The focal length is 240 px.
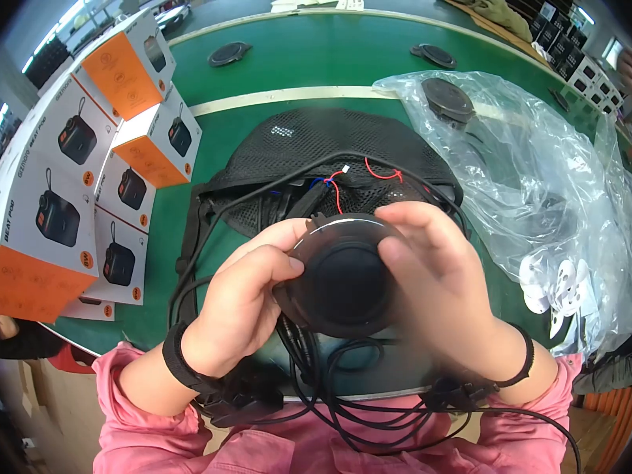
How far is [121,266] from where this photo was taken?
21.5 centimetres

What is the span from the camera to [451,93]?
0.295 metres

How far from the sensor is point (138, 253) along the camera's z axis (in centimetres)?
25.0

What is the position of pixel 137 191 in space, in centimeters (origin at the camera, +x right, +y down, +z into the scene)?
(-23.5, -6.1, 25.2)

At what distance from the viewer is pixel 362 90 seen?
33.4cm

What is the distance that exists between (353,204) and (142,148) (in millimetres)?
240

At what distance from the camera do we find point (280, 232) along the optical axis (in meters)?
0.161

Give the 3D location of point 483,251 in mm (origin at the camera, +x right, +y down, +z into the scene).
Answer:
(209, 17, 251)

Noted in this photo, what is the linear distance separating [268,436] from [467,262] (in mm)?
232

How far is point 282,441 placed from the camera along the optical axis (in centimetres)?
17.4

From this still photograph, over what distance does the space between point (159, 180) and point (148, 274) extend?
126 mm

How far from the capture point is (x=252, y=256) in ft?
0.434

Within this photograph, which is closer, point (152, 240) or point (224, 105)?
point (152, 240)

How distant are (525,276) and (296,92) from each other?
43.1 centimetres

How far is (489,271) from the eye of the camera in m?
0.243

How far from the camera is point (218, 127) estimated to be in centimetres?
32.9

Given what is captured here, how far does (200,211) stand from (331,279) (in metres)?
0.195

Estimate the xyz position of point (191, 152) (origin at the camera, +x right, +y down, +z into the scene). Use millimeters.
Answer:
(-177, -121, 300)

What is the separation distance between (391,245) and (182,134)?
294 millimetres
